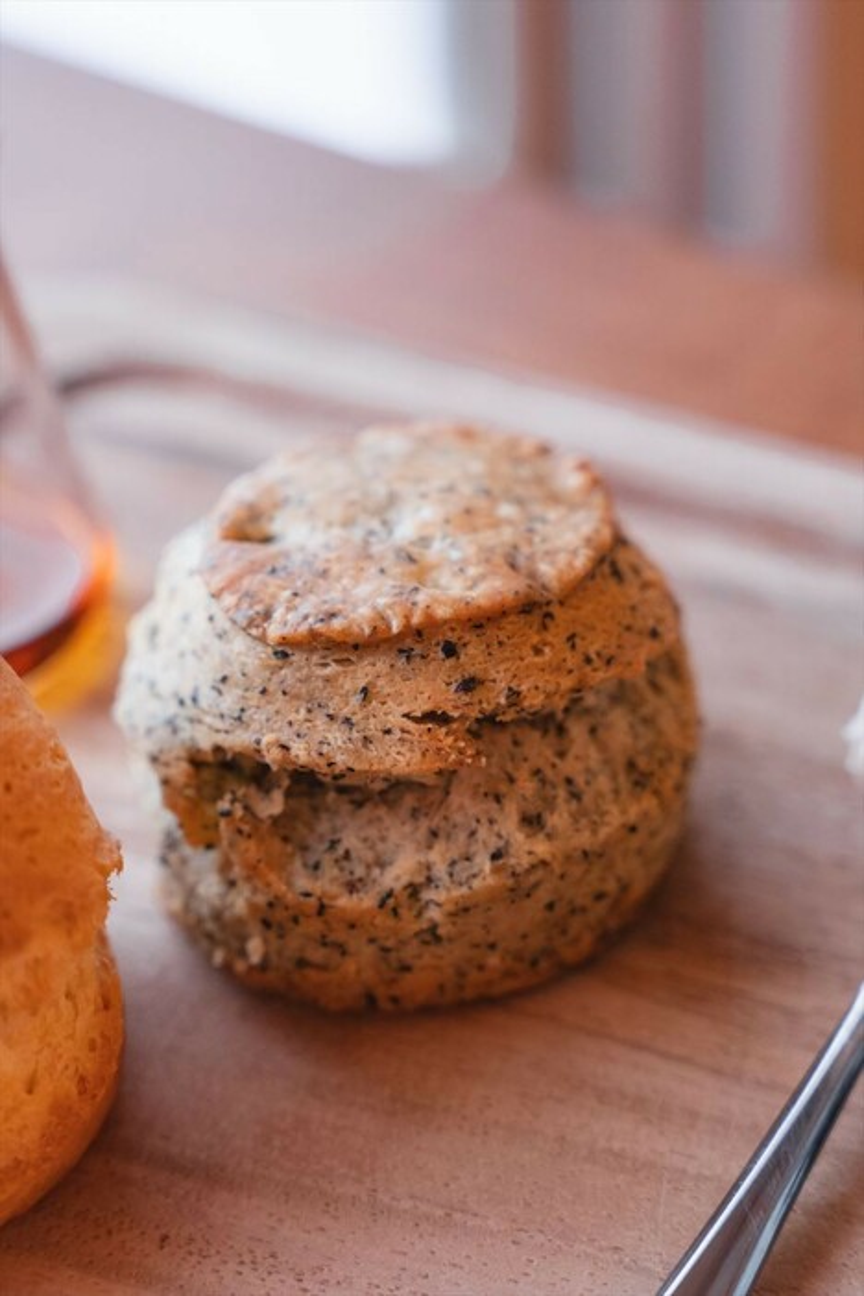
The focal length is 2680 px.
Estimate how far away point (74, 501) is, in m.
0.354
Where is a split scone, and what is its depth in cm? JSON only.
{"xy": [412, 719], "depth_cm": 28.0}
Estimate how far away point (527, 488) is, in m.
0.306
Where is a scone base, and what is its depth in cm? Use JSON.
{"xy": [410, 964], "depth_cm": 29.0}
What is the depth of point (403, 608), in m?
0.280
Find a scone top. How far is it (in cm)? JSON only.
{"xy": [388, 608], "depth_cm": 28.1}
